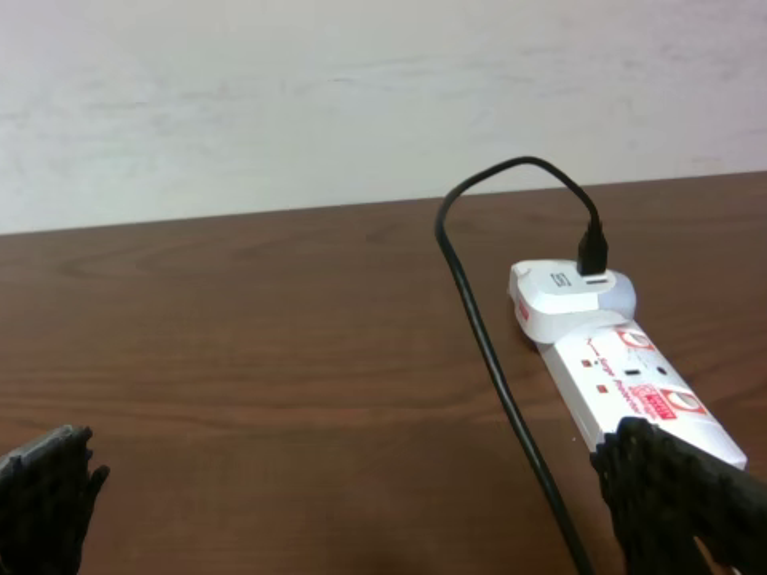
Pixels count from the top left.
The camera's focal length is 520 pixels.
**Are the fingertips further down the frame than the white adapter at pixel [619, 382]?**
Yes.

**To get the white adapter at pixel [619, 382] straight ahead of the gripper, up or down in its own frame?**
Shift down.

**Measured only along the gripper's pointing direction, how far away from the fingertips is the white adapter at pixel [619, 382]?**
Still 17.8 cm.

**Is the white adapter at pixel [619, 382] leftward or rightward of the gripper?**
Should be right.

